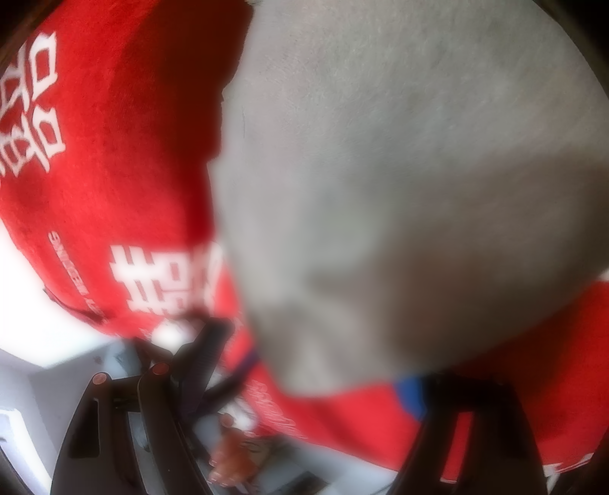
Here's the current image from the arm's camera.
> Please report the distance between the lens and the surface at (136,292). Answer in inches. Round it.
21
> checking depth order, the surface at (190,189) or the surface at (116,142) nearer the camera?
surface at (116,142)
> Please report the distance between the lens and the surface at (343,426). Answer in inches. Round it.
8
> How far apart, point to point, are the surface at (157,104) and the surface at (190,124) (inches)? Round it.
2
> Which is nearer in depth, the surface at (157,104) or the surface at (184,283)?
surface at (157,104)
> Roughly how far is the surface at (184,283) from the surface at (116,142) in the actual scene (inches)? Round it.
17
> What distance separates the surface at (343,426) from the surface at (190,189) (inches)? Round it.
15
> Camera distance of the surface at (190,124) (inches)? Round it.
9
